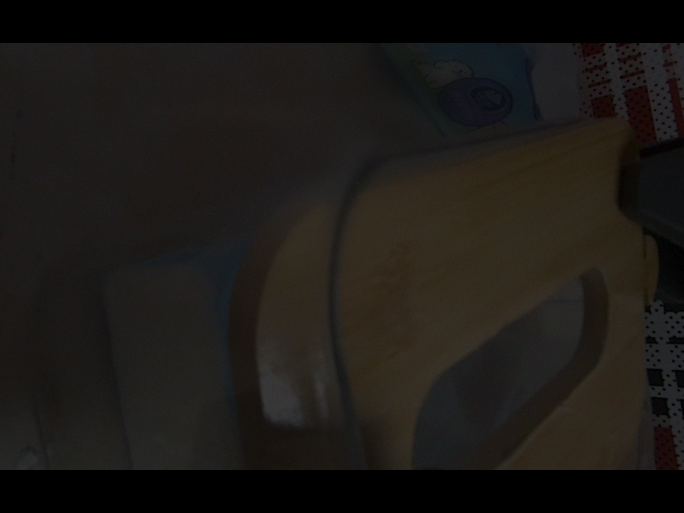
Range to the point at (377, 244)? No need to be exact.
The camera is 97 millimeters from the point at (377, 244).

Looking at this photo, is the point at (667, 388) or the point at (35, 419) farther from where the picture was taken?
It would be the point at (667, 388).

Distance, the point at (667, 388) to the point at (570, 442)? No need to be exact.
Somewhere around 602 millimeters.

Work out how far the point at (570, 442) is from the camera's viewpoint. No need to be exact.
That's 164 millimeters.

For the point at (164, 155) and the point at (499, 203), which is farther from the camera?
My answer is the point at (164, 155).

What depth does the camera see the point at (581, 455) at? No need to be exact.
Somewhere near 172 millimeters.

